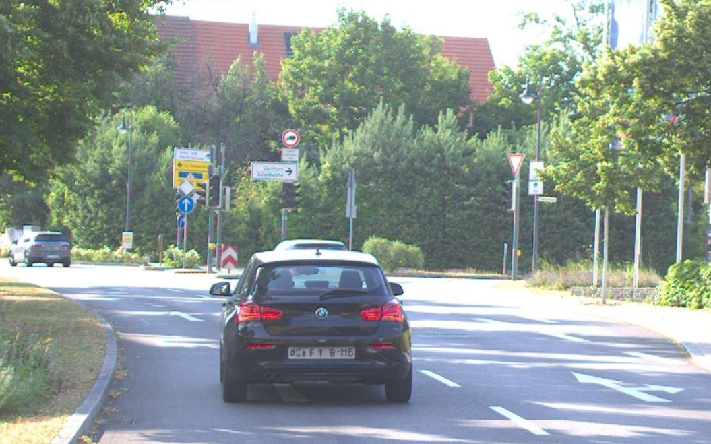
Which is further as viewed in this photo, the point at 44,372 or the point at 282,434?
the point at 44,372

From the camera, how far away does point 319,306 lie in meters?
20.6

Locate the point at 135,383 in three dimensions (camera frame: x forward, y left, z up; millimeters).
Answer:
(24424, 2315, -1687)

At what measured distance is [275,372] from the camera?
2065cm

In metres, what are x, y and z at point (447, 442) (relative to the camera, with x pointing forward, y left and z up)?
(17.62, -0.71, -1.68)

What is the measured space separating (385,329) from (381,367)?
0.36m

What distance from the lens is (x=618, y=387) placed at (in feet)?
80.8

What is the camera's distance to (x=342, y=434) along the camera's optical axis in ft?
60.1

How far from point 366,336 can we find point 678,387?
5067 millimetres

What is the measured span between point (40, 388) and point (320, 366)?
107 inches

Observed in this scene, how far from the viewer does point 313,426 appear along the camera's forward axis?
1889cm

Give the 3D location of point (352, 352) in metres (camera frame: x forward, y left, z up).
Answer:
(20.78, 0.02, -1.16)

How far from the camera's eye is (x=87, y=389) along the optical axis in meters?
21.6

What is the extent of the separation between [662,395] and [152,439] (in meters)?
7.25

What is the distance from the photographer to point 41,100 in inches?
1412

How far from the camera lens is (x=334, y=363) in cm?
2066

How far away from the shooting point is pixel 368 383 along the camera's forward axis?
20.8m

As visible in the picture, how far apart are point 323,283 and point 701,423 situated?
3710 millimetres

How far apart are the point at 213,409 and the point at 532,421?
115 inches
